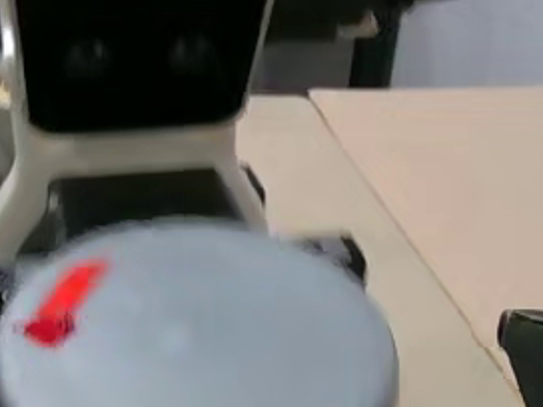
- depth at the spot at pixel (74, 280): 9.2 centimetres
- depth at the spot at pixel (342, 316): 9.0 centimetres
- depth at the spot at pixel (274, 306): 9.1 centimetres
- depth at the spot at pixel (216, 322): 8.7 centimetres
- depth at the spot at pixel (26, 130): 13.6 centimetres
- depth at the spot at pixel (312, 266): 9.8 centimetres
